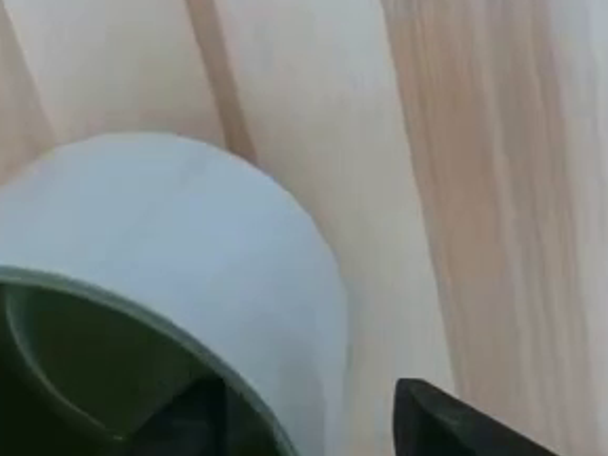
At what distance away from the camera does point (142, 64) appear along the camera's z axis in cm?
16.7

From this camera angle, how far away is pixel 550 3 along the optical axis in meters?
0.157

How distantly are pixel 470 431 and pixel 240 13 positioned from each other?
11.5 centimetres

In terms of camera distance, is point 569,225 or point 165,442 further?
point 569,225

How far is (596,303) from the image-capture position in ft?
0.585

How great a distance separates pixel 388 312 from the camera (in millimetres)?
183

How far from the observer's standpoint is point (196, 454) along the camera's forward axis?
7.5cm

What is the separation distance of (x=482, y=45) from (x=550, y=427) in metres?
0.105

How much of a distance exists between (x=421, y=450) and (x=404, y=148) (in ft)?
0.312

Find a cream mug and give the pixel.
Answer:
(93, 307)

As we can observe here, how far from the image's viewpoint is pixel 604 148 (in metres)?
0.166

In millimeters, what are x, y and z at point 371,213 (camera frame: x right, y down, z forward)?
(17, -3, 175)

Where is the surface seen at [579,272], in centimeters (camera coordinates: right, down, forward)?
(6.9, 1.2, 17.6)

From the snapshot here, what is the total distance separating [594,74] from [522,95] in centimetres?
1.6

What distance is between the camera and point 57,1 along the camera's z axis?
0.164m

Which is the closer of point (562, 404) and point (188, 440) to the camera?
point (188, 440)

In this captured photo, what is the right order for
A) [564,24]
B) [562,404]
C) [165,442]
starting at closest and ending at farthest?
1. [165,442]
2. [564,24]
3. [562,404]

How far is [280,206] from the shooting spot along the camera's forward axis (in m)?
0.156
